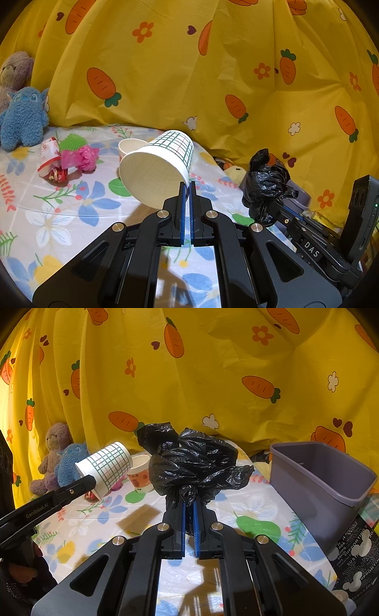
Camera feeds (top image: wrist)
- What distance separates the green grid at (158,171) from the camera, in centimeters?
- 12.6cm.
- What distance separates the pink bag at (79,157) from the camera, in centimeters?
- 22.6cm.
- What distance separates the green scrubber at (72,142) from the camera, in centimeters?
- 27.6cm.
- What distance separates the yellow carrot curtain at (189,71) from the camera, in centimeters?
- 38.2cm.
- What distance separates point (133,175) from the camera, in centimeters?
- 13.3cm.
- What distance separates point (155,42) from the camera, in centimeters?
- 34.2cm.
